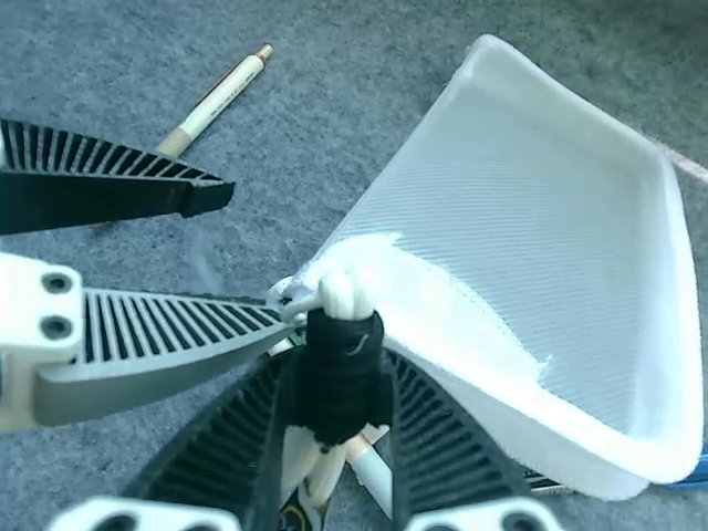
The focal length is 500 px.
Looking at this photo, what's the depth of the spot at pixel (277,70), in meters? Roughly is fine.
about 0.29 m
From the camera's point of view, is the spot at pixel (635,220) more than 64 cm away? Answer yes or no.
no
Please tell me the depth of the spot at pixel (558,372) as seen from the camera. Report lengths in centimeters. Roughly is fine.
about 23 cm
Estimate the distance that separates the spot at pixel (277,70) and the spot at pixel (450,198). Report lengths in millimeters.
about 129 mm
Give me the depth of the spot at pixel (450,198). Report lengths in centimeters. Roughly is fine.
about 26 cm
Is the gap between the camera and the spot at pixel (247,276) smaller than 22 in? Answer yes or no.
yes
